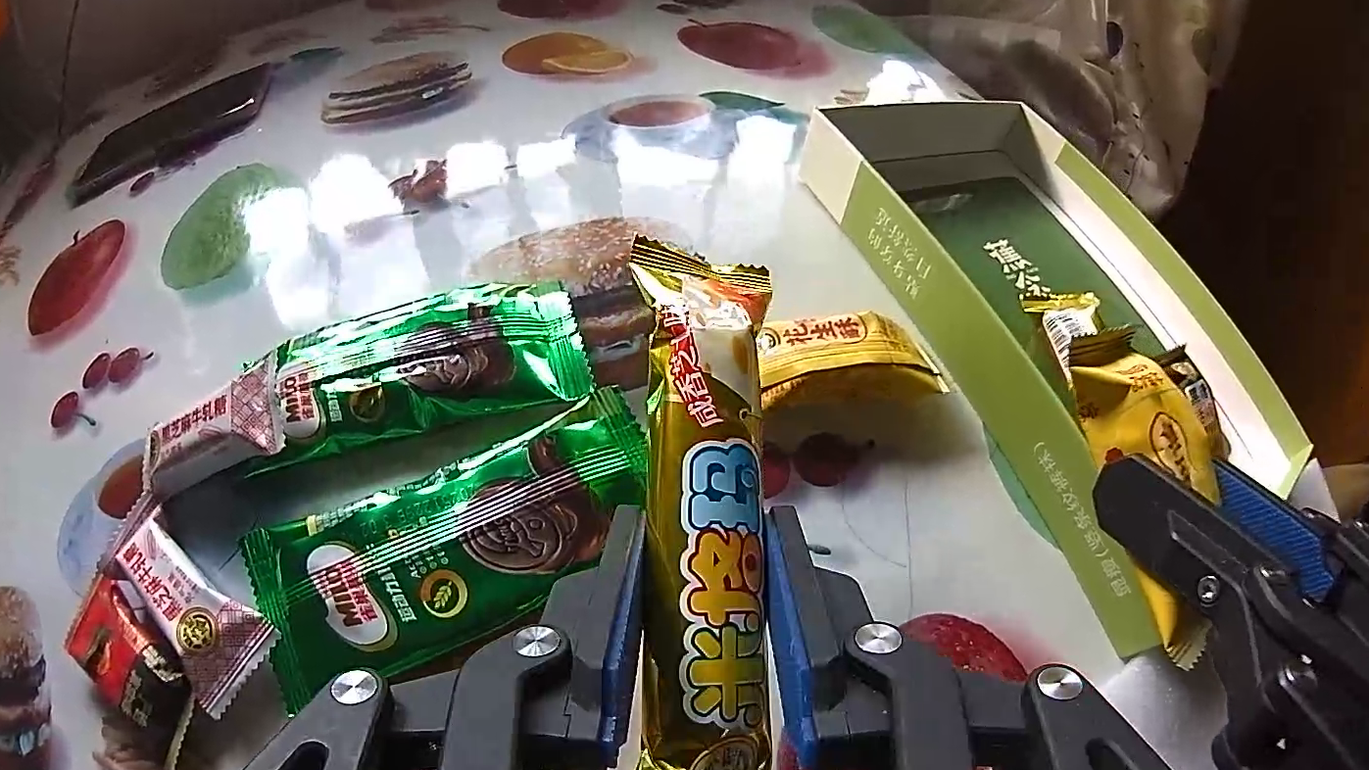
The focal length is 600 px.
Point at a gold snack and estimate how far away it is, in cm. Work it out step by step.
Position in the image: (857, 354)
Edges: (848, 314), (855, 397)
Apparent span = sqrt((855 - 848)^2 + (397 - 314)^2) = 83 px
Actual span ≈ 2.7 cm
Distance from the camera = focal length * actual span / apparent span = 600 * 2.7 / 83 = 19.5 cm
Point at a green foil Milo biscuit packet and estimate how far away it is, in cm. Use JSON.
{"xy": [416, 366], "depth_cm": 16.8}
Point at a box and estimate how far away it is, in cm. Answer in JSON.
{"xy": [1026, 212], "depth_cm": 27.1}
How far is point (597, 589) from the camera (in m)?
0.092
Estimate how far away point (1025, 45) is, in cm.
50.7
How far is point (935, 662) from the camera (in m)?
0.072
